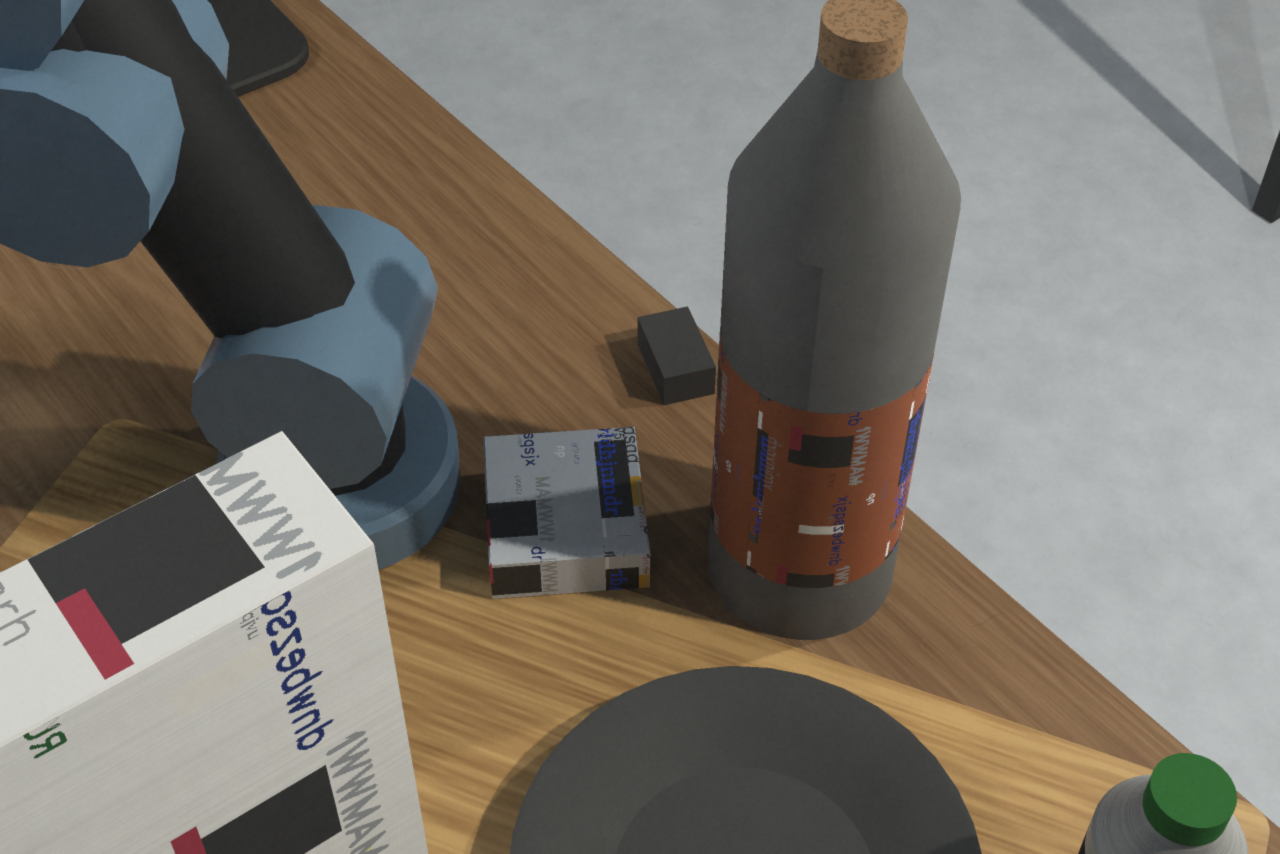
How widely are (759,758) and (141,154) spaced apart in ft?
1.171

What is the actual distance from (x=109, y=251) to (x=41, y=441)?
23.9 cm

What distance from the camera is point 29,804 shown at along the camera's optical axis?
457mm

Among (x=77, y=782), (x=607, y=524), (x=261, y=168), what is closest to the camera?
(x=77, y=782)

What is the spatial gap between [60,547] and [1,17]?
241 mm

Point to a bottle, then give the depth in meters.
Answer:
[827, 334], 0.667 meters

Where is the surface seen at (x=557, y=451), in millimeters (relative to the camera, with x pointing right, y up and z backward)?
(-40, -12, -854)

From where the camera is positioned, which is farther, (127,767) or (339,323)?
(339,323)

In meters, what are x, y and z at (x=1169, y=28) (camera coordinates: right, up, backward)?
(0.735, 0.553, -2.463)

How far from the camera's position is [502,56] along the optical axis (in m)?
2.415

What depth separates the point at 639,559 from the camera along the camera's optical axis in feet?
2.678

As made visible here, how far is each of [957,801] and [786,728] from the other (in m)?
0.080

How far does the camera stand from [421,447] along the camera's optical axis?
0.845m

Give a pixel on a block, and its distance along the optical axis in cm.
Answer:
(676, 355), 90.8 cm

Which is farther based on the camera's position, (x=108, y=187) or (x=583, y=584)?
(x=583, y=584)

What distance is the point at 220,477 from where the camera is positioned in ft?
1.619

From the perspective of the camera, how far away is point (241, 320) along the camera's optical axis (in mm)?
744

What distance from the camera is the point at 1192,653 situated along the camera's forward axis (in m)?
1.769

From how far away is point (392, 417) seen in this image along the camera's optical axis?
0.770 m
